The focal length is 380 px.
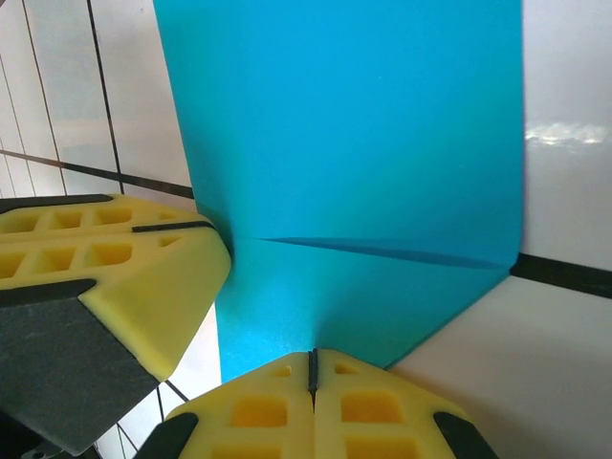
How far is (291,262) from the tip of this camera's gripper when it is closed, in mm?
28

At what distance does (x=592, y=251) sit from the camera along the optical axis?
52mm

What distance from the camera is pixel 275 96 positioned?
0.087 m

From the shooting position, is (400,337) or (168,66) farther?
(168,66)

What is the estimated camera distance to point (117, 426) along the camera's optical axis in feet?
0.976

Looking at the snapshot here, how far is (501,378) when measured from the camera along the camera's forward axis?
65 mm

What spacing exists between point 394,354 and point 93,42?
166mm

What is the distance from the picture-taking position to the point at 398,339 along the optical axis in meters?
0.078

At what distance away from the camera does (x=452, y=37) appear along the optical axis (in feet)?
0.189

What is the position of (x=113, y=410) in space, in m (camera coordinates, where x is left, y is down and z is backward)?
(0.051, 0.047, -0.099)

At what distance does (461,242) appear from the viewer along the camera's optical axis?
6.4cm

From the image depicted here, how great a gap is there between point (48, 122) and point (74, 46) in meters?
0.083

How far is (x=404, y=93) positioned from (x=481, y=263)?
32 millimetres

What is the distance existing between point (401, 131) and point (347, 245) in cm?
2.7

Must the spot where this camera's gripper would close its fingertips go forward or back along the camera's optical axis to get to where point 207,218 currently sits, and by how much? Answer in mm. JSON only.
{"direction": "forward", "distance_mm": 27}

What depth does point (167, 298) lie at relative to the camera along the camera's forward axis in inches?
3.75

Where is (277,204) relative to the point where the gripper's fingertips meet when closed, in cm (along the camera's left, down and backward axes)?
(0.9, -4.2, -0.2)

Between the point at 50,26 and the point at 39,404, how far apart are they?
0.605 ft

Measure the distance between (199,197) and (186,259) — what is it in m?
0.028

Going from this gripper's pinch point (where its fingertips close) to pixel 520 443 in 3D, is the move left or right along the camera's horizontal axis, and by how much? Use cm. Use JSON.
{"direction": "right", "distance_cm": 3.6}

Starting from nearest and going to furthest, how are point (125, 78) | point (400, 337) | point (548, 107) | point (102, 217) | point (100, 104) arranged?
point (548, 107), point (400, 337), point (102, 217), point (125, 78), point (100, 104)

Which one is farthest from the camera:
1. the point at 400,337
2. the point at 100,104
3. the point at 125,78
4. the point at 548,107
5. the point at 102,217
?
the point at 100,104

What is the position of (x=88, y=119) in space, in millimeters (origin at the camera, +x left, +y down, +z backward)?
(104, -55, -179)

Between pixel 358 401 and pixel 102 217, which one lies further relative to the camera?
pixel 102 217

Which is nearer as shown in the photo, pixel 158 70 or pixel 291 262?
pixel 291 262

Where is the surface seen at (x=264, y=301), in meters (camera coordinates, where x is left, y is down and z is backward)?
(0.012, 0.020, -0.108)

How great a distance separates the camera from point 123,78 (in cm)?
14.2
